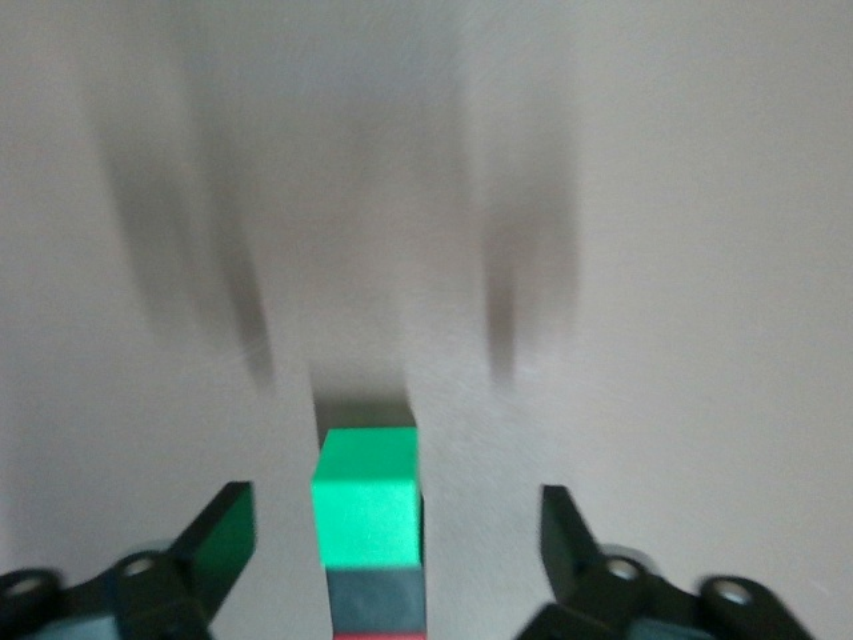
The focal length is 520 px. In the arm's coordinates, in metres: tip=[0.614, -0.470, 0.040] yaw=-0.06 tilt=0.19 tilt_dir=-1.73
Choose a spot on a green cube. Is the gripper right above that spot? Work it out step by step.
Green cube: at (365, 494)
Spot straight below the gripper: (398, 517)
Error right in the image ≈ -0.010 m
Error up in the image ≈ 0.009 m
Image right, in the arm's axes = (cos(yaw), sin(yaw)) = (cos(-0.06), sin(-0.06)) = (0.998, -0.060)
Image up, in the arm's axes = (-sin(yaw), cos(yaw)) = (0.060, 0.998)
Move = error right × image right + error up × image up = -0.010 × (0.998, -0.060) + 0.009 × (0.060, 0.998) = (-0.009, 0.010) m
Goal = tip + move = (0.614, -0.470) + (-0.009, 0.010) = (0.605, -0.460) m
Length of the move = √((-0.009)² + 0.010²) = 0.013 m
Lined up (within 0.02 m)? 0.013 < 0.02, so yes
